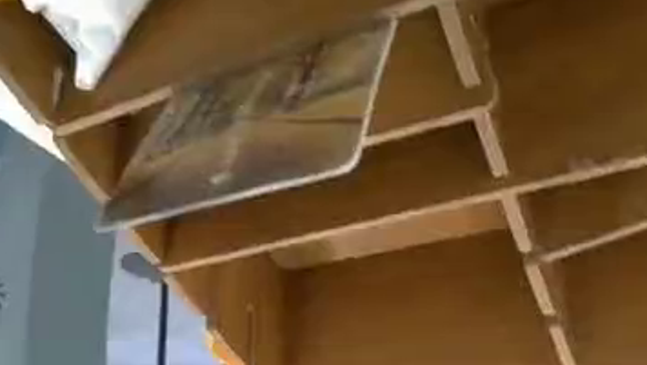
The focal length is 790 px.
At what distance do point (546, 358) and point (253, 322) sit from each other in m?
0.096

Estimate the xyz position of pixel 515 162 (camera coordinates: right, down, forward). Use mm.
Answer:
(46, -4, 194)

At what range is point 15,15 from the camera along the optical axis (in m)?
0.193

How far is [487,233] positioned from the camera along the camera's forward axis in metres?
0.274

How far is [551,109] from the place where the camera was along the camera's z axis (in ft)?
0.647

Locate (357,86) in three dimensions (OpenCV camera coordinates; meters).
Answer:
(0.006, -0.018, 0.151)

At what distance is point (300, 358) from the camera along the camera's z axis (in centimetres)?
27.7

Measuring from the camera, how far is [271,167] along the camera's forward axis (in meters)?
0.141

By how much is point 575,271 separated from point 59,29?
170 millimetres

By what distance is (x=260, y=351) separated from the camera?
0.871 ft

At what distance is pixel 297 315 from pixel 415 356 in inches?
1.90

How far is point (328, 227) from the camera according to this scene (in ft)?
0.686

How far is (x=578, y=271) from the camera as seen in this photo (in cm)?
25.4

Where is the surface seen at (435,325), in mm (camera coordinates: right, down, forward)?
(38, 49, 265)

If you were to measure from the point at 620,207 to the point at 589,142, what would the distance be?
26 millimetres

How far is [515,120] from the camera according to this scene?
0.655 ft

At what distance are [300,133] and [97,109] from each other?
0.068m

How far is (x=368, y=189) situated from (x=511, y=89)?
1.72 inches
